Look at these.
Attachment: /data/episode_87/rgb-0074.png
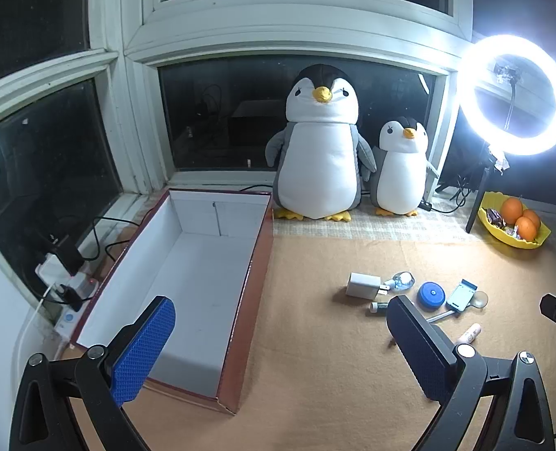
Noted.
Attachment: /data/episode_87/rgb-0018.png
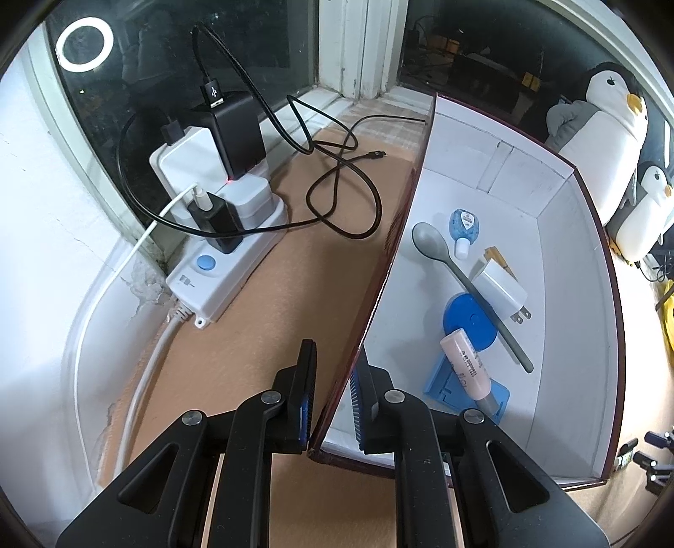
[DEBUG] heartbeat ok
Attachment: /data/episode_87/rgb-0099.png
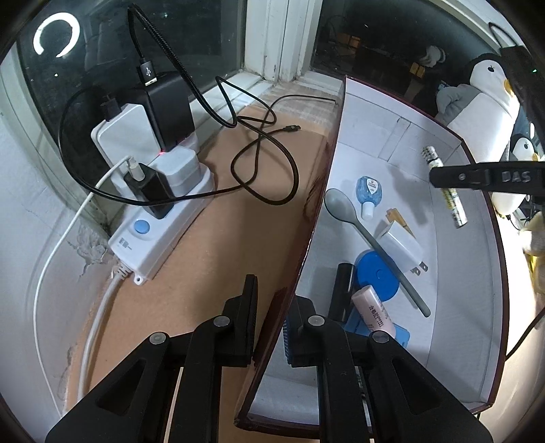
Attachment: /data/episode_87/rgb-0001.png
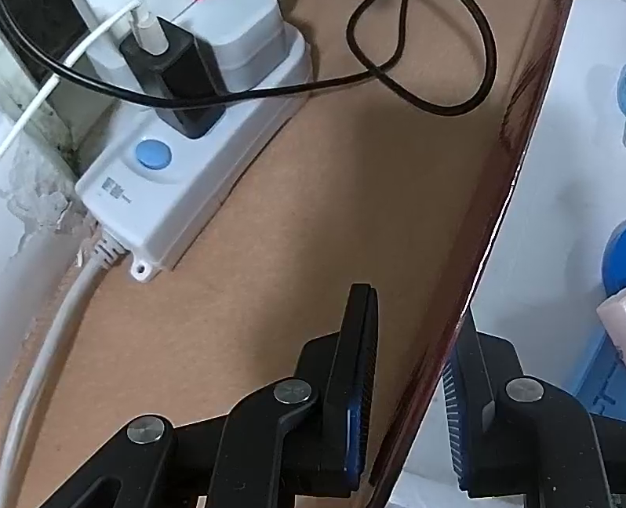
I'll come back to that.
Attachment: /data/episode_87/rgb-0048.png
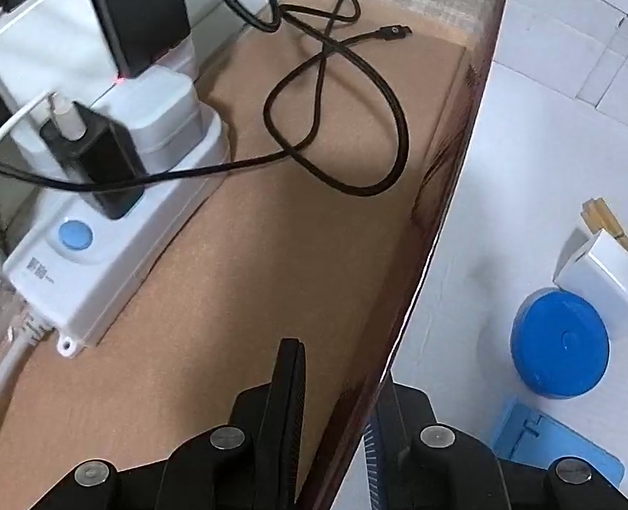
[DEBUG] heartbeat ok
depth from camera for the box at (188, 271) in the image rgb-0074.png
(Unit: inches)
16.0 inches.
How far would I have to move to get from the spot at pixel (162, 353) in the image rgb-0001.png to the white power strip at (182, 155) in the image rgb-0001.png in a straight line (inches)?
3.2 inches.
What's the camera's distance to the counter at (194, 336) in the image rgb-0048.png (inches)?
7.2 inches.
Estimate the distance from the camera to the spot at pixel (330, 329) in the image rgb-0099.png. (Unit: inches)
2.9 inches.
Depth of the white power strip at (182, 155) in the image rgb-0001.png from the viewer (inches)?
7.6 inches.
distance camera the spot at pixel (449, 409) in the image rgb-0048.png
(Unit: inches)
6.8 inches.
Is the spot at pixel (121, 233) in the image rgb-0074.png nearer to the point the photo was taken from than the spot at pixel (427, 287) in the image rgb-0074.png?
No.
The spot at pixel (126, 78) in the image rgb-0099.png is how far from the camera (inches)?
5.5 inches.
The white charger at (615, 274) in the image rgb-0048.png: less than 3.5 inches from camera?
No.
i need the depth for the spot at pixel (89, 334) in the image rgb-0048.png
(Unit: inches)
6.7 inches.
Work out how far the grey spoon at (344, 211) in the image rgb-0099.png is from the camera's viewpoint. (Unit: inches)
8.1 inches.
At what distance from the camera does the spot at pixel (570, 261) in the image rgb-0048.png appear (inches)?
7.4 inches.
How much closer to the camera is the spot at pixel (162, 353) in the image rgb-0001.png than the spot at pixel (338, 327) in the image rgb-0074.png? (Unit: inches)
5.4 inches.
